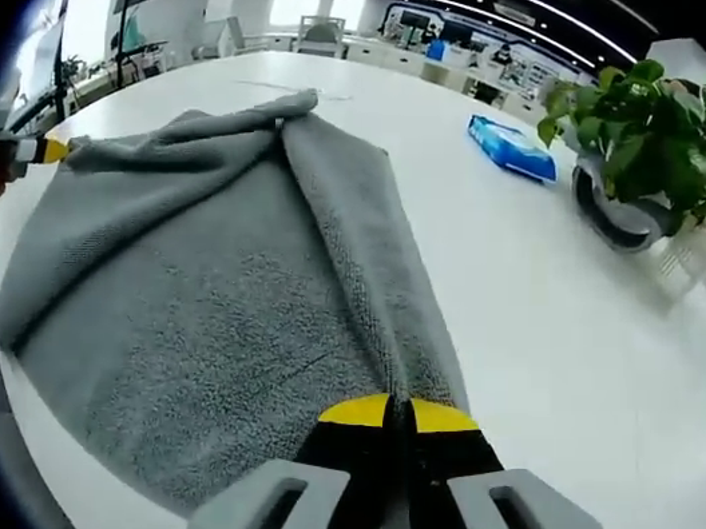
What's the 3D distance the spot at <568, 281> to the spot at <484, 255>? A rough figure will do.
Estimated: 9 cm.
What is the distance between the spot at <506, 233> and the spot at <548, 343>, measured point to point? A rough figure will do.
roughly 12 cm
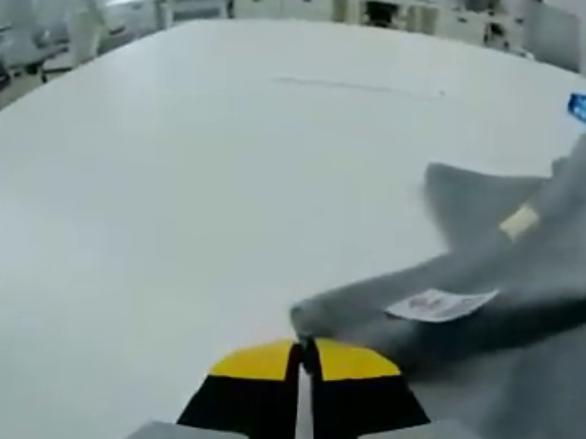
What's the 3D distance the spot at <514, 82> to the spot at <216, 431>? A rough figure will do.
Estimated: 74 cm.
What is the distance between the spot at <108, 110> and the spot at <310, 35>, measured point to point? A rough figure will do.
roughly 55 cm
